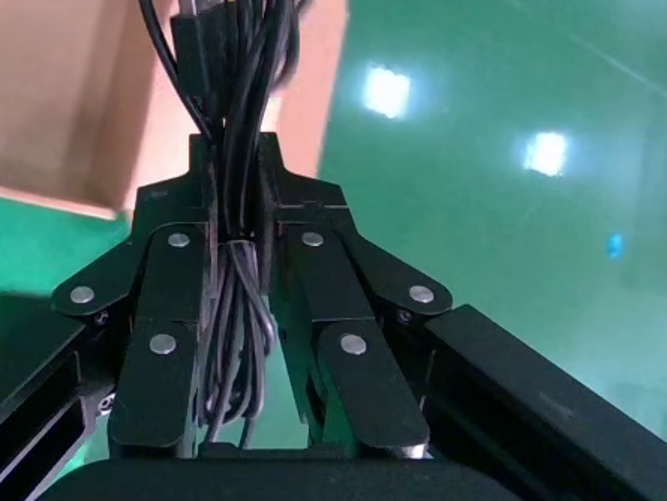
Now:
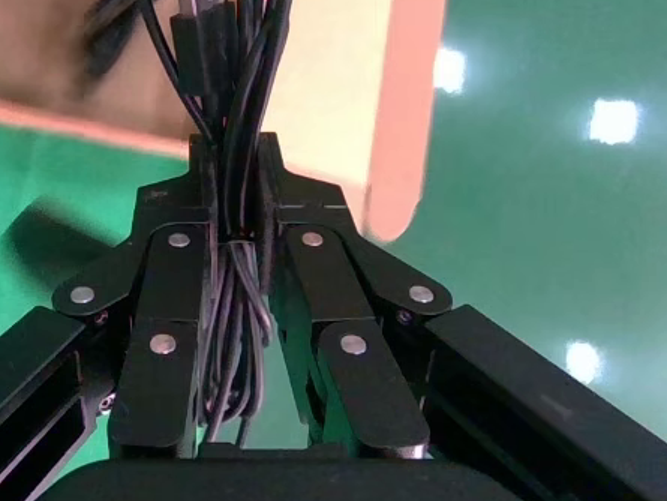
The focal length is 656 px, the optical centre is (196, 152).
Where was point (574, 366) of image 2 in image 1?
hidden
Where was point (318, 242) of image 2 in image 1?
on the gripper
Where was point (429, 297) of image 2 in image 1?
on the gripper
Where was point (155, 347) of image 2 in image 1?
on the gripper
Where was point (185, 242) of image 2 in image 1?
on the gripper
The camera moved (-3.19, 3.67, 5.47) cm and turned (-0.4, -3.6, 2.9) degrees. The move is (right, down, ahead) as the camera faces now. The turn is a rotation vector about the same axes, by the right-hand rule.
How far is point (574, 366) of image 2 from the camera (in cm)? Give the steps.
In image 1: hidden, so can't triangulate
Estimated depth ≈ 63.6 cm
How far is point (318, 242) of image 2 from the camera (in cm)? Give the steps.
In image 1: it moves with the camera, so can't triangulate
Estimated depth ≈ 11.5 cm
